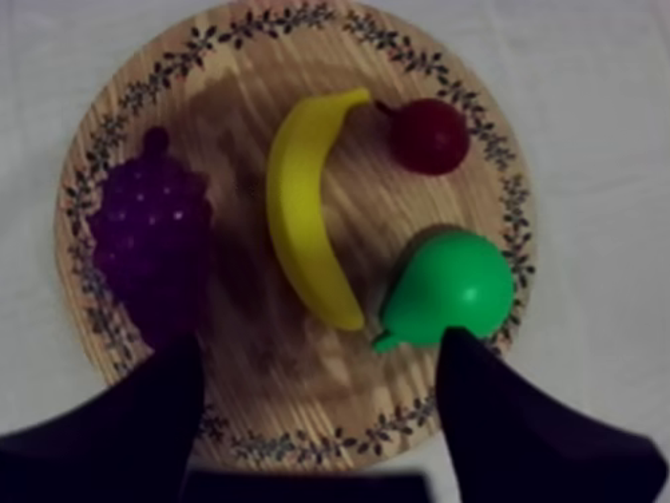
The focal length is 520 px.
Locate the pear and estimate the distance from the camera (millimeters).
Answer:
(452,288), 276 millimeters

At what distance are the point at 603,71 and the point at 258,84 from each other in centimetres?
27.5

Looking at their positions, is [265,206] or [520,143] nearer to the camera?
[265,206]

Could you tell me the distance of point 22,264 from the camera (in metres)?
0.276

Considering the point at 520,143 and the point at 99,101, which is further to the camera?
the point at 520,143

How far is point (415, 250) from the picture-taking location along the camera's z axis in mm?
314

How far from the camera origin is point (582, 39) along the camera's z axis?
1.182 ft

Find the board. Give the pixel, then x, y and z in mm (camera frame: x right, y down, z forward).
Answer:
[240,119], at (-58, -80, 307)

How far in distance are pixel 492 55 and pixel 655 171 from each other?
177mm

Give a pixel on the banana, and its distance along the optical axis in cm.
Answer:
(306, 201), 28.0 cm

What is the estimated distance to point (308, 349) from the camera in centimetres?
31.2

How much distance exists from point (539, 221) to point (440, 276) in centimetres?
11.7

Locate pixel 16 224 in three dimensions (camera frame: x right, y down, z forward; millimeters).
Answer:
(-195, -17, 275)

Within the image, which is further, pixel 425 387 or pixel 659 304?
pixel 659 304

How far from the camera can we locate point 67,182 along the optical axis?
0.277 meters

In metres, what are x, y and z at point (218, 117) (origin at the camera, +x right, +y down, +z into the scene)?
(-0.071, -0.082, 0.304)

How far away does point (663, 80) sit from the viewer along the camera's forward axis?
0.382 metres

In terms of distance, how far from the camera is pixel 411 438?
315 mm

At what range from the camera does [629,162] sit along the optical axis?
368 mm

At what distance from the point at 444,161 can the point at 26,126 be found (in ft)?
0.847
